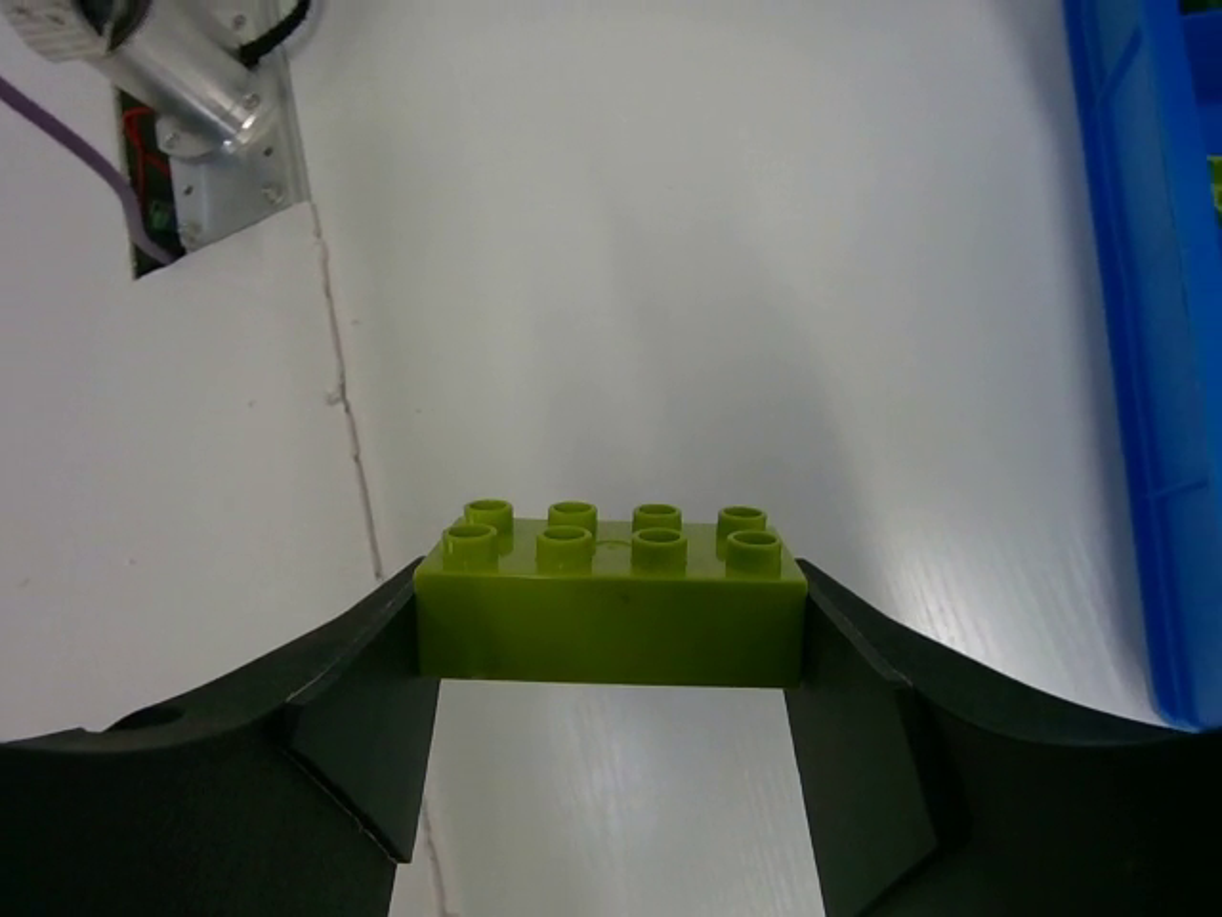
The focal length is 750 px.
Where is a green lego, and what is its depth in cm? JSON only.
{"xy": [566, 597], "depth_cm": 12.0}
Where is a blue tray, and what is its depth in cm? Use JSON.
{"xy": [1148, 62], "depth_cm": 24.5}
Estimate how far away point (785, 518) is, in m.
0.33
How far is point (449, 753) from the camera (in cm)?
35.9
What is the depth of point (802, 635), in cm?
12.3
